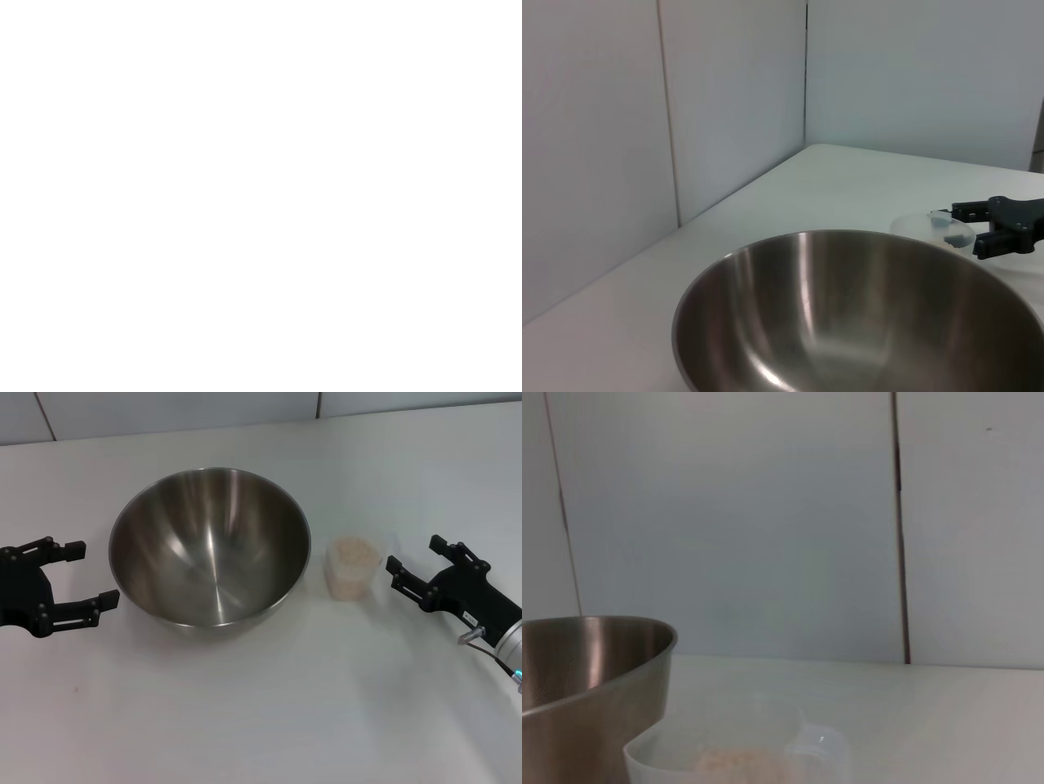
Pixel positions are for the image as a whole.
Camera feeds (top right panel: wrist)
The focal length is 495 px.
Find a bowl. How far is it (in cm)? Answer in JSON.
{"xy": [864, 317], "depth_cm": 41.0}
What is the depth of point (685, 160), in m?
0.60
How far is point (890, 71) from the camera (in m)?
0.84
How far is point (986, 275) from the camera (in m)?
0.35
